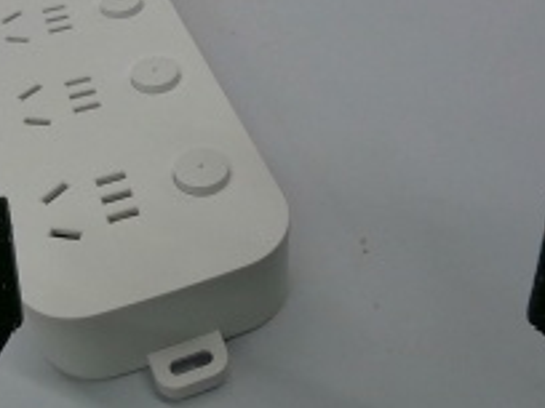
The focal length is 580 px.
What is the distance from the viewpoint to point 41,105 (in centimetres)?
16.7

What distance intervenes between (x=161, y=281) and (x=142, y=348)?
0.022m

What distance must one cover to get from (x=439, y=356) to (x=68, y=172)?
0.107 metres

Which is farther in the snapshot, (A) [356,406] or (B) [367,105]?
(B) [367,105]

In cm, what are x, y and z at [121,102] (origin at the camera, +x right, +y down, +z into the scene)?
(-4.5, -3.0, 16.8)

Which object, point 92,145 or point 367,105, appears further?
point 367,105

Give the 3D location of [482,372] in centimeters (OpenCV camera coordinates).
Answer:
(5.2, 4.2, 15.0)

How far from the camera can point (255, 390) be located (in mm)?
143

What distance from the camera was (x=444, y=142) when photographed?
0.682ft

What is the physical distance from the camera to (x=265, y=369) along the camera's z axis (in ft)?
0.483

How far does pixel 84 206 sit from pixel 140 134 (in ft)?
0.095

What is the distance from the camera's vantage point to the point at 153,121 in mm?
163

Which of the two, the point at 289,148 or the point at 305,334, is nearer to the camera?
the point at 305,334

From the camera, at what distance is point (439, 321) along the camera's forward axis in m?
0.160

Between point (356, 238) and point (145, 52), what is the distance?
9.0cm

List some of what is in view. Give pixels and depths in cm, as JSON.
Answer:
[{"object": "power strip", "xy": [113, 113], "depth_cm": 16.4}]

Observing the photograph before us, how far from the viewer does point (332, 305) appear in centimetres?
16.1

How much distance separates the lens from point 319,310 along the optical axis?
16.0 cm
